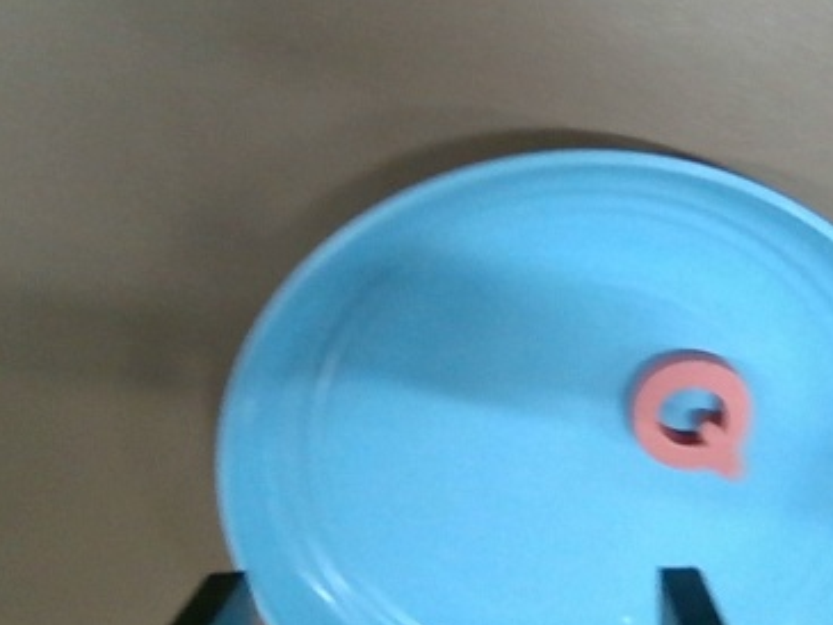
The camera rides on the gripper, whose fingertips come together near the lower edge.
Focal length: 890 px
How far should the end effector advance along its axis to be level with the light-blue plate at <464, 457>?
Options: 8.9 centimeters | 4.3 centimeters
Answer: 8.9 centimeters
